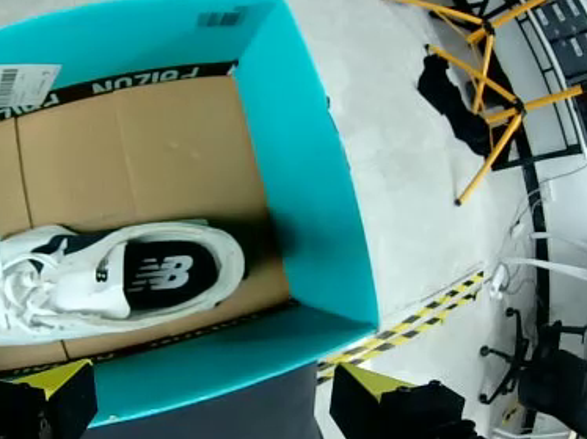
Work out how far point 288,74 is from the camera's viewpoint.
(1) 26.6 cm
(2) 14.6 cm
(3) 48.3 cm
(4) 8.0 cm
(1)
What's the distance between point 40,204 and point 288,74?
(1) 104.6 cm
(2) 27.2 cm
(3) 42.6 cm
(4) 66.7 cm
(2)
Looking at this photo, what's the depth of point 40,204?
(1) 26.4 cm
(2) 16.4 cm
(1)
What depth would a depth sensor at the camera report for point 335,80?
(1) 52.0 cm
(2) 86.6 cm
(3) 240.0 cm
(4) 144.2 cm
(4)
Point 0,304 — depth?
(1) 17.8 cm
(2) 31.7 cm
(1)
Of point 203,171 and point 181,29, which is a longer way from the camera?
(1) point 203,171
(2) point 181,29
(1)
